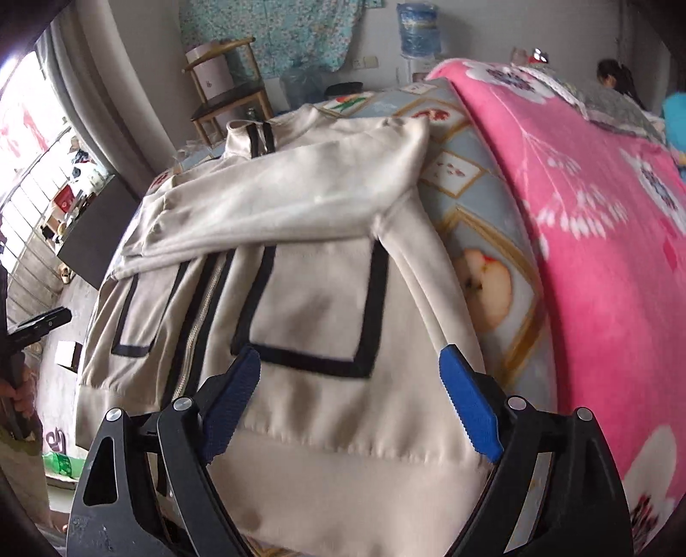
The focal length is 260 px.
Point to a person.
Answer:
[618,82]

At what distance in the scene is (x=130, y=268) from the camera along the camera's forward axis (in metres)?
0.246

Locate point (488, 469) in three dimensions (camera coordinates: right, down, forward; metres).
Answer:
(0.077, 0.105, 0.103)

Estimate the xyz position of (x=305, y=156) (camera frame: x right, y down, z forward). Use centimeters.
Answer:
(-5.0, -14.1, 27.1)

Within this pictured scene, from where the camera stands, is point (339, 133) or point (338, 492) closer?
point (338, 492)

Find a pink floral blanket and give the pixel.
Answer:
[600,223]

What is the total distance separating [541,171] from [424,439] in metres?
0.286

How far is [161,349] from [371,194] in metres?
0.227

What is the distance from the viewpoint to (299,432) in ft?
0.434

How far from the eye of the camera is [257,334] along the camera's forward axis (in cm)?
17.3

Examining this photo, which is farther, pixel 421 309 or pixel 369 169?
pixel 369 169

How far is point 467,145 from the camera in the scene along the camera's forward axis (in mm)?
240

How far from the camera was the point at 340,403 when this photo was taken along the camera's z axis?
140 mm

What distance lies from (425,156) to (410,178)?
4.9 cm

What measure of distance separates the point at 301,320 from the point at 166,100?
1.634 metres

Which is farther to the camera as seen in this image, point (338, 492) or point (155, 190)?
point (155, 190)

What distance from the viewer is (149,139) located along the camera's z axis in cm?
101.5

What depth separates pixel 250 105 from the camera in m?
1.332

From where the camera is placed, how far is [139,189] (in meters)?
1.012
